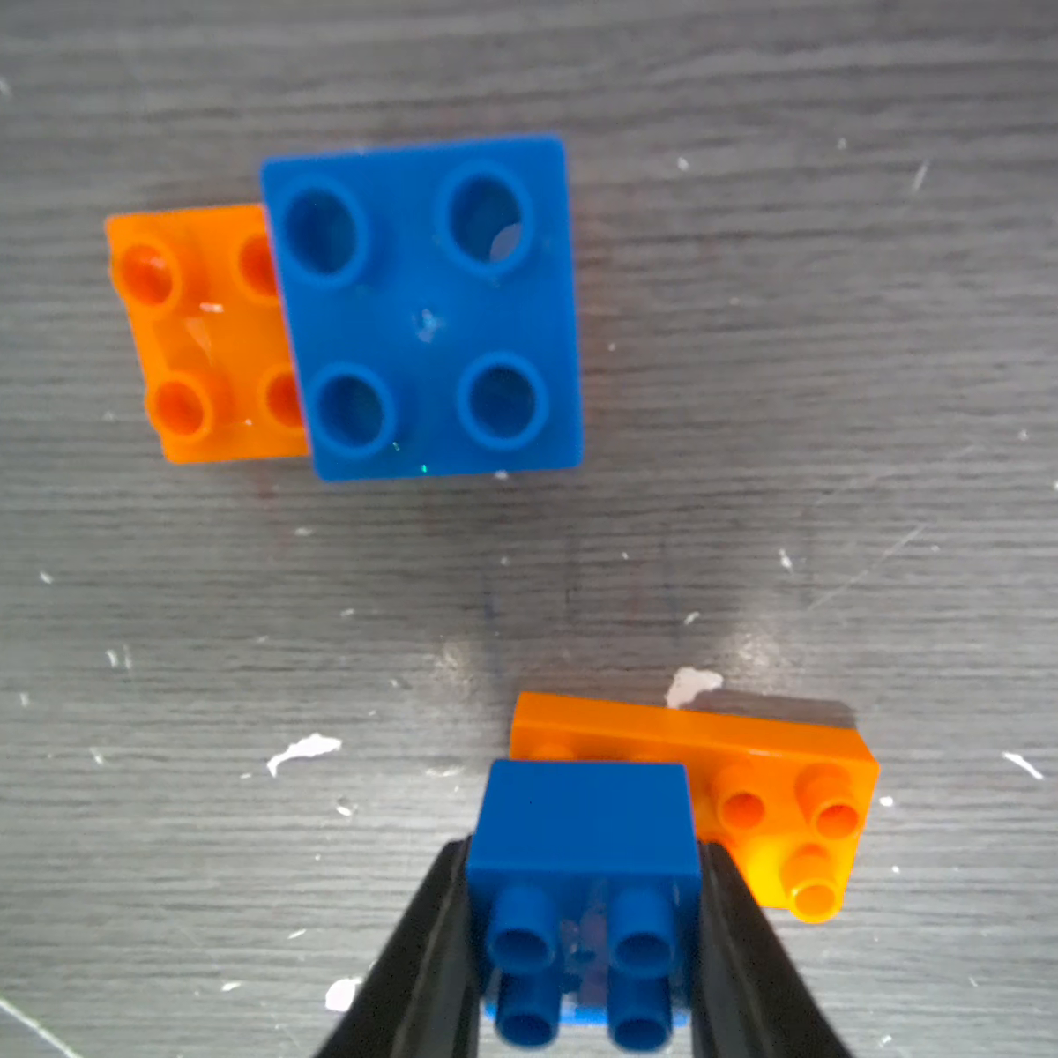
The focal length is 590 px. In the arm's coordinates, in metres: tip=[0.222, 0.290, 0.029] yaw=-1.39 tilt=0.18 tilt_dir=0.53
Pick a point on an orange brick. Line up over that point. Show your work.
Orange brick: at (189, 258)
Going straight down, the gripper lands at: (610, 869)
Error right in the image ~ -0.055 m
Error up in the image ~ 0.084 m
Image right, in the arm's axes = (cos(yaw), sin(yaw)) = (cos(-1.39), sin(-1.39)) = (0.180, -0.984)
Image up, in the arm's axes = (-sin(yaw), cos(yaw)) = (0.984, 0.180)
Move = error right * image right + error up * image up = -0.055 * (0.180, -0.984) + 0.084 * (0.984, 0.180) = (0.073, 0.069) m
Target = tip + move = (0.222, 0.290) + (0.073, 0.069) = (0.295, 0.359) m
Length of the move = sqrt(0.073**2 + 0.069**2) = 0.100 m
Lined up before moving (within 0.02 m)? 0.100 >= 0.02, so no
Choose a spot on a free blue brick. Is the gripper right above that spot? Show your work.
Free blue brick: at (583, 857)
Going straight down, the gripper lands at: (610, 869)
Error right in the image ~ -0.004 m
Error up in the image ~ 0.011 m
Image right, in the arm's axes = (cos(yaw), sin(yaw)) = (cos(-1.39), sin(-1.39)) = (0.180, -0.984)
Image up, in the arm's axes = (-sin(yaw), cos(yaw)) = (0.984, 0.180)
Move = error right * image right + error up * image up = -0.004 * (0.180, -0.984) + 0.011 * (0.984, 0.180) = (0.010, 0.006) m
Target = tip + move = (0.222, 0.290) + (0.010, 0.006) = (0.232, 0.296) m
Length of the move = sqrt(0.010**2 + 0.006**2) = 0.012 m
Lined up (within 0.02 m)? 0.012 < 0.02, so yes
